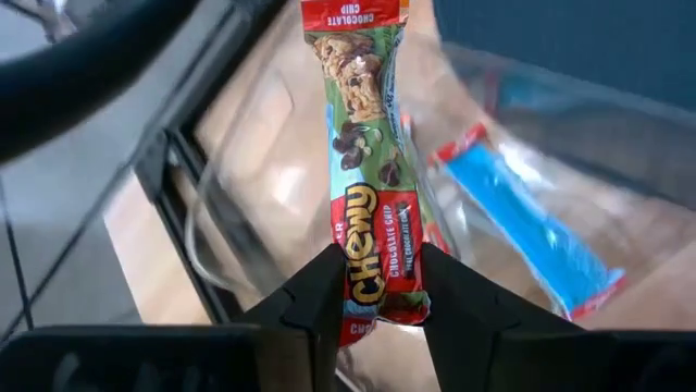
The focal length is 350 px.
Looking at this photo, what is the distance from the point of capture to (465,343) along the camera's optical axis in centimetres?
7.0

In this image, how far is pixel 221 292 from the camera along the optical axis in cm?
30.5

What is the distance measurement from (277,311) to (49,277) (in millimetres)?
3059

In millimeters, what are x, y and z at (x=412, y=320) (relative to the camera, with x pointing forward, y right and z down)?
(93, 16, 32)

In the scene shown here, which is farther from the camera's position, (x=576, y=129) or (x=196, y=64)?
(x=196, y=64)

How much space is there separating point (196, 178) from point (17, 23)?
140.47 inches

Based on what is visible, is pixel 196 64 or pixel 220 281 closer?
pixel 220 281

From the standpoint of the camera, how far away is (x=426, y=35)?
0.876 ft

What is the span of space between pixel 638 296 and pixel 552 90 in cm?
12.7

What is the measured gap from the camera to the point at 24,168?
279.6 cm

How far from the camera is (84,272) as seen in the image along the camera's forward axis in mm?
2123

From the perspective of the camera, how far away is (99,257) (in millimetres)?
2068

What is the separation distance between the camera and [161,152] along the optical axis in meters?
0.364

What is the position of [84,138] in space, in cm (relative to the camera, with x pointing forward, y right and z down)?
(242.1, -185.1, -42.2)

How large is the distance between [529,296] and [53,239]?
3076 millimetres

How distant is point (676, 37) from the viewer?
193mm

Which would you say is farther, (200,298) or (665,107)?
(200,298)

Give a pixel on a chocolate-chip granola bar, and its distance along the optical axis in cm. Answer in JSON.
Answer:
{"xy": [372, 185], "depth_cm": 10.5}
